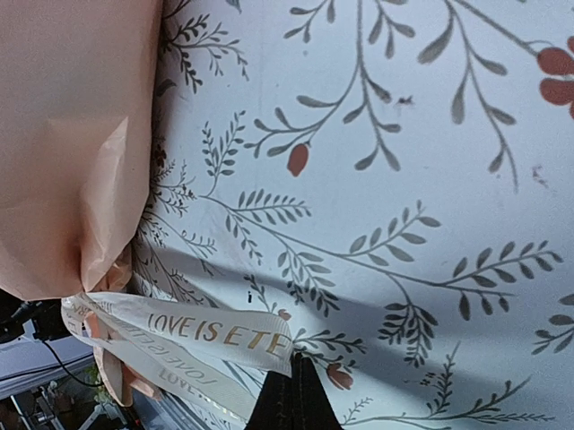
How much farther the spot at pixel column 229, row 258 is than the spot at pixel column 221, row 16 from the camera: 2.8 centimeters.
In camera coordinates, the spot at pixel column 482, row 387 has a depth of 6.5 centimeters.
The depth of the spot at pixel column 274, row 306 is 11.8 centimeters.
Of the spot at pixel column 407, row 400 and the spot at pixel column 177, row 193, the camera is farther from the spot at pixel column 177, row 193.
The picture puts the spot at pixel column 261, row 331 at a depth of 10.6 centimeters.
The distance separating the spot at pixel column 261, row 331 and the spot at pixel column 407, row 400 is roughly 5.8 centimeters.
